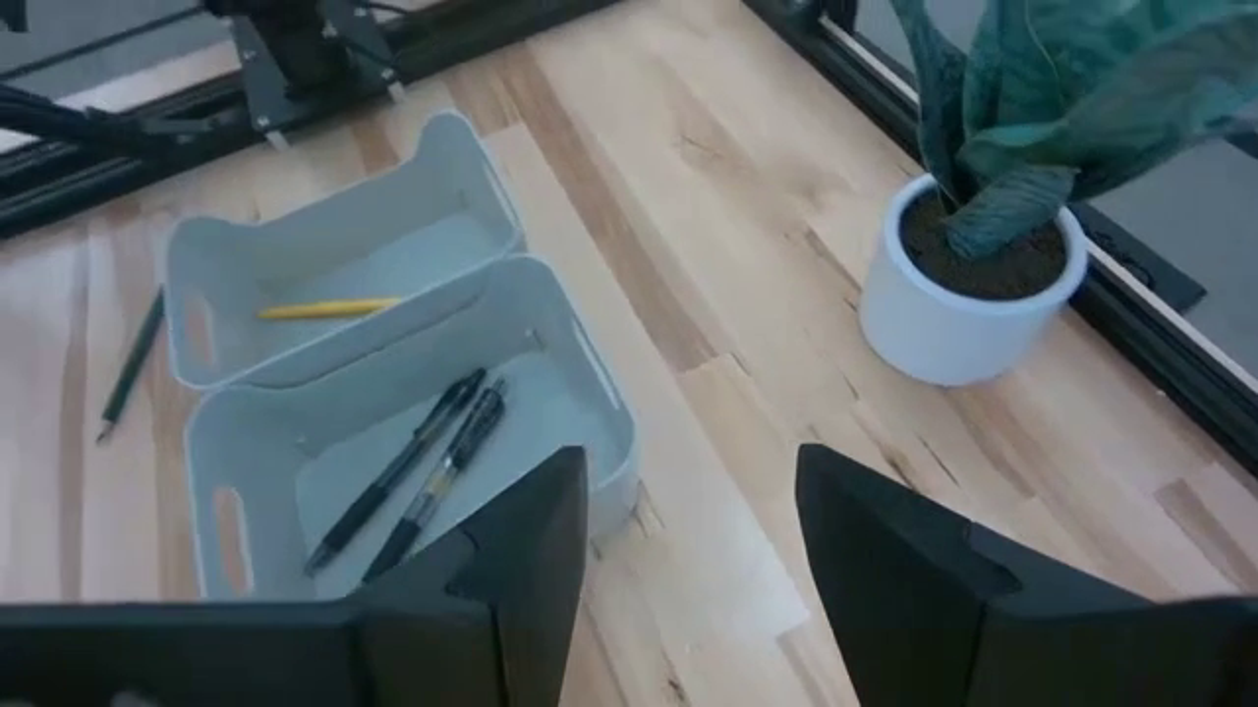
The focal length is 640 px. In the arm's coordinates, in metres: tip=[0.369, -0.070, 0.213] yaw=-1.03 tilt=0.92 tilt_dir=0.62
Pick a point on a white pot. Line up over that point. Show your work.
White pot: pixel (950, 336)
Spot straight below the gripper: (700, 650)
Offset right in the picture: about 0.133 m
Offset up in the picture: about 0.138 m
Picture right, in the arm's axes = (cos(yaw), sin(yaw)) = (cos(-1.03), sin(-1.03)) = (0.515, -0.857)
Picture up, in the arm's axes = (-sin(yaw), cos(yaw)) = (0.857, 0.515)
Move = offset right * picture right + offset up * picture up = 0.133 * (0.515, -0.857) + 0.138 * (0.857, 0.515) = (0.187, -0.043) m
New position = tip + move = (0.369, -0.070) + (0.187, -0.043) = (0.556, -0.113) m
Distance to move = sqrt(0.187^2 + (-0.043)^2) = 0.192 m
Lined up before the move (within 0.02 m)? 0.192 >= 0.02, so no
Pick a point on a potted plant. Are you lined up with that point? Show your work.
Potted plant: pixel (1107, 95)
Spot straight below the gripper: (700, 650)
Offset right in the picture: about 0.127 m
Offset up in the picture: about 0.123 m
Picture right, in the arm's axes = (cos(yaw), sin(yaw)) = (cos(-1.03), sin(-1.03)) = (0.515, -0.857)
Picture up, in the arm's axes = (-sin(yaw), cos(yaw)) = (0.857, 0.515)
Move = offset right * picture right + offset up * picture up = 0.127 * (0.515, -0.857) + 0.123 * (0.857, 0.515) = (0.171, -0.045) m
New position = tip + move = (0.369, -0.070) + (0.171, -0.045) = (0.540, -0.115) m
Distance to move = sqrt(0.171^2 + (-0.045)^2) = 0.177 m
Lined up (within 0.02 m)? 0.177 >= 0.02, so no
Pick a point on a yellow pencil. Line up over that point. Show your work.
Yellow pencil: pixel (339, 307)
Spot straight below the gripper: (700, 650)
Offset right in the picture: about -0.232 m
Offset up in the picture: about 0.213 m
Picture right, in the arm's axes = (cos(yaw), sin(yaw)) = (cos(-1.03), sin(-1.03)) = (0.515, -0.857)
Picture up, in the arm's axes = (-sin(yaw), cos(yaw)) = (0.857, 0.515)
Move = offset right * picture right + offset up * picture up = -0.232 * (0.515, -0.857) + 0.213 * (0.857, 0.515) = (0.063, 0.309) m
New position = tip + move = (0.369, -0.070) + (0.063, 0.309) = (0.432, 0.239) m
Distance to move = sqrt(0.063^2 + 0.309^2) = 0.315 m
Lined up before the move (within 0.02 m)? 0.315 >= 0.02, so no
